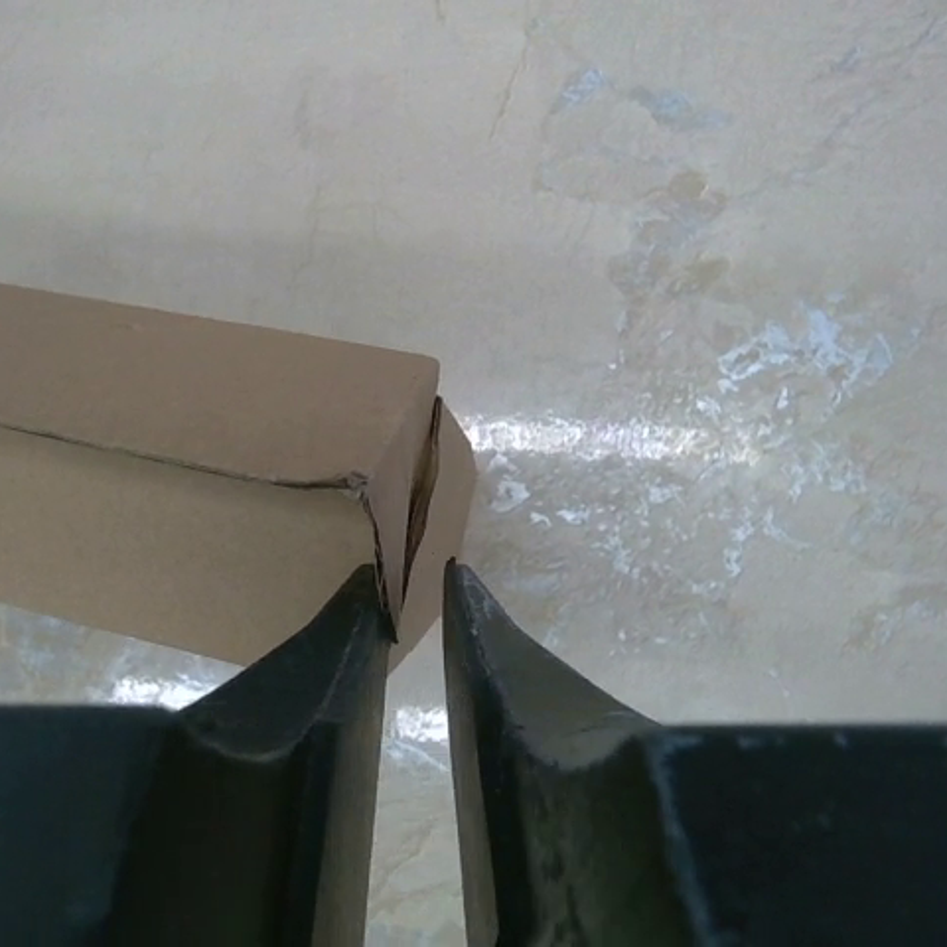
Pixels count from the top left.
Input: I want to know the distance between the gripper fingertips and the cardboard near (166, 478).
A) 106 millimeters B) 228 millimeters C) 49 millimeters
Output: C) 49 millimeters
